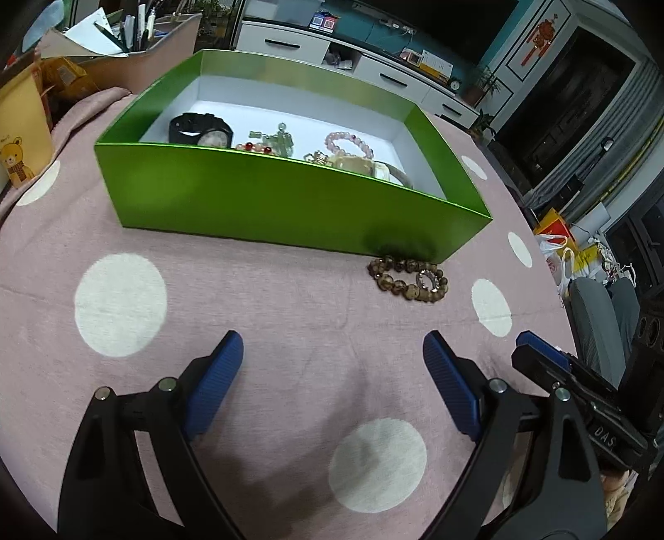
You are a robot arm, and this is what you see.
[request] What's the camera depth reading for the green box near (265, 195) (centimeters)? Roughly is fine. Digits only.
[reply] 13
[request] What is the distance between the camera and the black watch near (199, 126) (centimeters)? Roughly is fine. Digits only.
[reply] 20
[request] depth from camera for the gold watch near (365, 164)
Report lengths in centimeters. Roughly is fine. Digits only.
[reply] 23
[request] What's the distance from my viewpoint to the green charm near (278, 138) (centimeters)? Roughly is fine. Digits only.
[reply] 22
